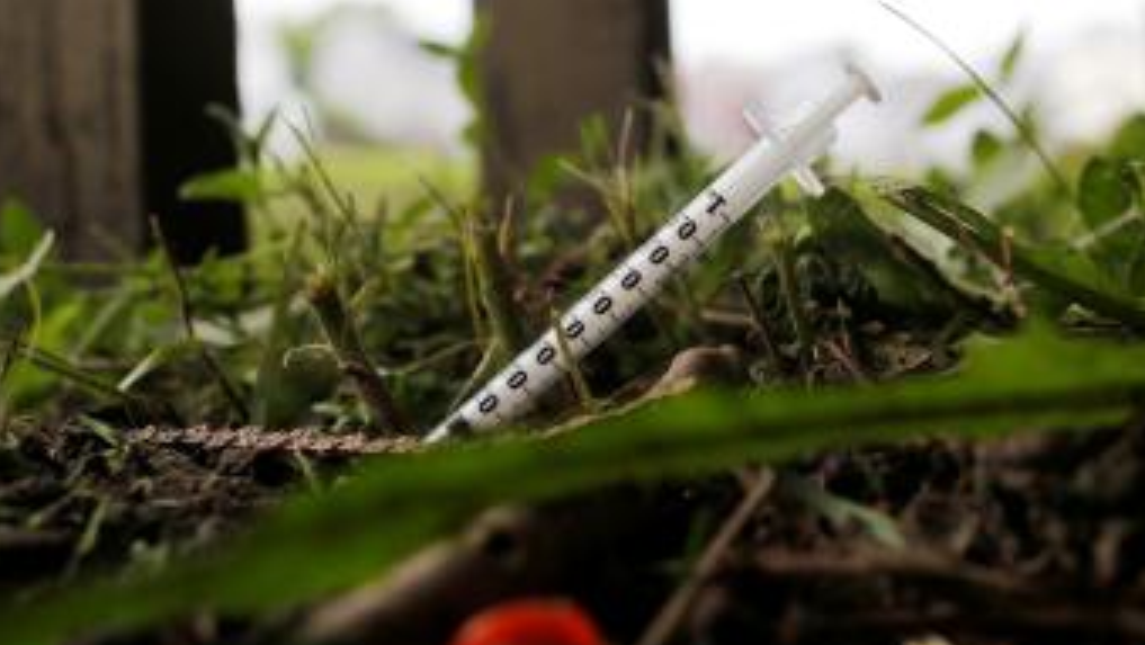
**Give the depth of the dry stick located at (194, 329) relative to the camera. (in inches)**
Close to 15.1 inches.

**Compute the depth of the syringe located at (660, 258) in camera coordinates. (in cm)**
Depth: 35.4 centimeters.

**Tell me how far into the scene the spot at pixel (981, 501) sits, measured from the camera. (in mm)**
I'd estimate 275 millimeters.

